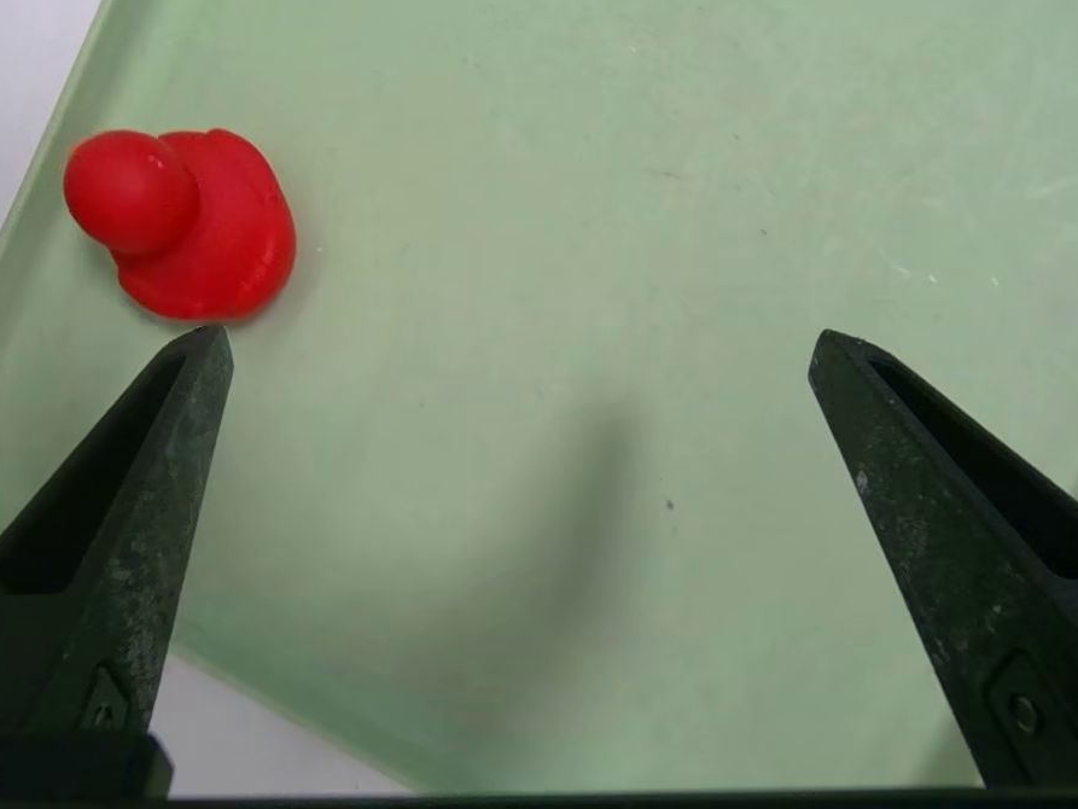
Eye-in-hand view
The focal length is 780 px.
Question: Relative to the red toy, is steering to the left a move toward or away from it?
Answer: toward

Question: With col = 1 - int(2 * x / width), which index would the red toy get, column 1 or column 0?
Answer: column 1

